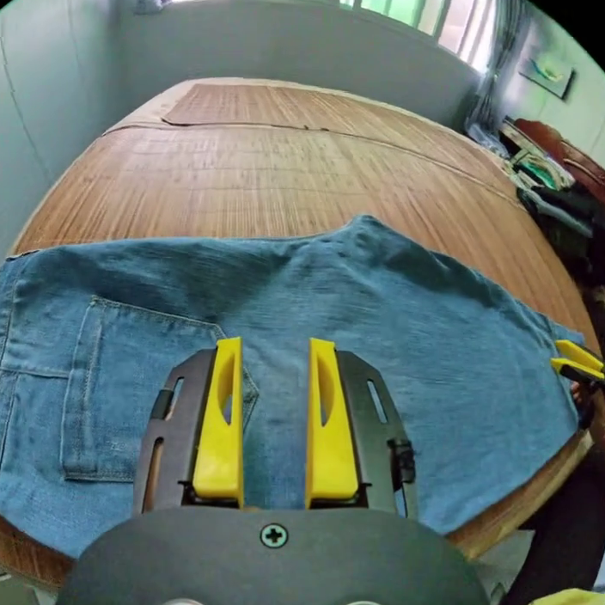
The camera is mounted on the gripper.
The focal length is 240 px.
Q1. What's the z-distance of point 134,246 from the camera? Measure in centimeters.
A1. 19.3 cm.

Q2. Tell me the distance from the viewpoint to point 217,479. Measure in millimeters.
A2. 53 mm.

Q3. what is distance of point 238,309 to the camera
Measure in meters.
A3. 0.222 m.

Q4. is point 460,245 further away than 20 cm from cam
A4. Yep.

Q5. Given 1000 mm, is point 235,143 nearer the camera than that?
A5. Yep.

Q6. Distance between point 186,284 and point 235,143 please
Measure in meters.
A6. 0.372 m.

